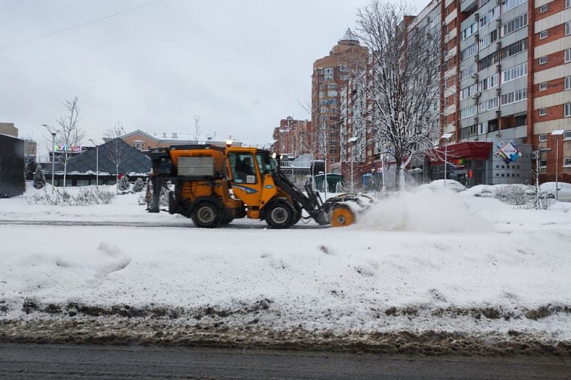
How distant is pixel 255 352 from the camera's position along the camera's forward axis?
13.4ft

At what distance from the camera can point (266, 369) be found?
12.3ft

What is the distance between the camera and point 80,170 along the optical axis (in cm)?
5630

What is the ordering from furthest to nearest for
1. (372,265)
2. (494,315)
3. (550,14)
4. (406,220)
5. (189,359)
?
(550,14) → (406,220) → (372,265) → (494,315) → (189,359)

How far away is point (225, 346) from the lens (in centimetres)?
419

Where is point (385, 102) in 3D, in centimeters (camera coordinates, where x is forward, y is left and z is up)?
(2075, -472, 415)

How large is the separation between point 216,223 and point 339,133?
27.7 metres

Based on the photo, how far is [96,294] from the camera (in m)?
5.19

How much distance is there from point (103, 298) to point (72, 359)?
1275 millimetres

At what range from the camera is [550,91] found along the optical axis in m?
43.7

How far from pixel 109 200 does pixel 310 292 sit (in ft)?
70.2

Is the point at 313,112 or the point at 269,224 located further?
the point at 313,112

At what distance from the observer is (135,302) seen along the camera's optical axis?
16.5 ft

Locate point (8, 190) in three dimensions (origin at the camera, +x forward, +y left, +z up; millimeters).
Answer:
(31643, 20156, 0)

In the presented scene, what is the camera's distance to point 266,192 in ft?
43.1

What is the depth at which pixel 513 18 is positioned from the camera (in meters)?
47.9

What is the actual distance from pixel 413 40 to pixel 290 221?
1198 cm

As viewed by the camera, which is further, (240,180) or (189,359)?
(240,180)

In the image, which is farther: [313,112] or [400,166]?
[313,112]

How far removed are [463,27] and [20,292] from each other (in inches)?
2448

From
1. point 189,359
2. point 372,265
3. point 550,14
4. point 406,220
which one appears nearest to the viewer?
point 189,359

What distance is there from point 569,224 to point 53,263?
14402 millimetres

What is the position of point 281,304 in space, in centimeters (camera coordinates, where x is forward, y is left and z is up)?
(495, 5, -130)
